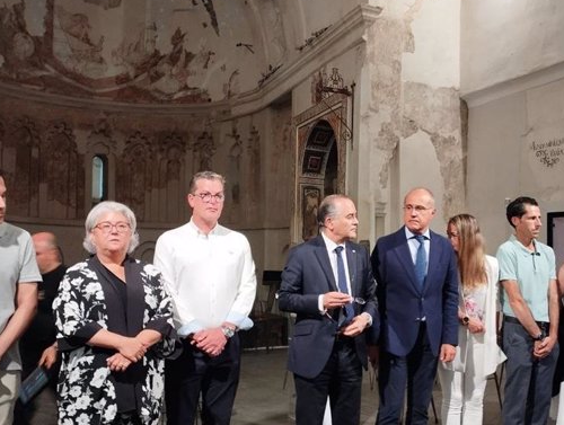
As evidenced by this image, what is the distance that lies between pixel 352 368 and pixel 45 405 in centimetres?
436

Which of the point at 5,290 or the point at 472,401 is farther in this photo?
the point at 472,401

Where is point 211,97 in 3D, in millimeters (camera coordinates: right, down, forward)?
(-1941, -3182, 17194)

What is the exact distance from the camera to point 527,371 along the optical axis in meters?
4.02

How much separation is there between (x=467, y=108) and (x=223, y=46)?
7.77m

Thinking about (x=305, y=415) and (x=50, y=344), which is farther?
(x=50, y=344)

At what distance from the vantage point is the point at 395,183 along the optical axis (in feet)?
36.2

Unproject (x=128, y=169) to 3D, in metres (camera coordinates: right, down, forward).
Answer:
(-4.18, -1.16, 16.92)

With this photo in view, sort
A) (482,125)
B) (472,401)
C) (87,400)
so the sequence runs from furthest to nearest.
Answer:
1. (482,125)
2. (472,401)
3. (87,400)

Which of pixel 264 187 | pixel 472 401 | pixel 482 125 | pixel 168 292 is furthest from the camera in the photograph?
pixel 264 187

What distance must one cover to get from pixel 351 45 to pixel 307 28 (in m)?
2.17

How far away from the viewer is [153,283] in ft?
10.1

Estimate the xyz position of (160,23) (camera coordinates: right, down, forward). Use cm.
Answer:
(-325, -509, 1686)

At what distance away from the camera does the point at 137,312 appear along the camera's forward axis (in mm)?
2956

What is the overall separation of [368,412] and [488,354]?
2.35 m

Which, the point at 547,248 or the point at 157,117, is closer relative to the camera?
the point at 547,248

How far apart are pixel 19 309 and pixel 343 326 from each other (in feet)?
5.57

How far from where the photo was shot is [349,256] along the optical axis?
358cm

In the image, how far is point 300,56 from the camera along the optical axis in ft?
43.6

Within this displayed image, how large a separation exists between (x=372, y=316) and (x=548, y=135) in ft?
25.1

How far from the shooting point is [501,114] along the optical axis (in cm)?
1091

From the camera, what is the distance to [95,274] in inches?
114

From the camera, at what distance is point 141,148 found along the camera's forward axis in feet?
55.7
